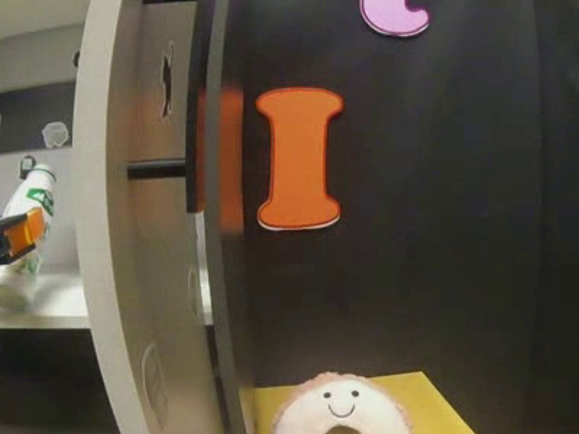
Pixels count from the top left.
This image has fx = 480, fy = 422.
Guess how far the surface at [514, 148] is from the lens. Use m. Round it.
around 1.00 m
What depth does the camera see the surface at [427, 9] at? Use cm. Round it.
around 98 cm
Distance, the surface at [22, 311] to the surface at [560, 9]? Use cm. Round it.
around 129 cm
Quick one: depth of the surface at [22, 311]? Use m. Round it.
around 0.44 m
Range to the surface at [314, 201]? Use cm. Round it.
around 99 cm
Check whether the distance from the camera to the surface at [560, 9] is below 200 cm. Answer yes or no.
yes
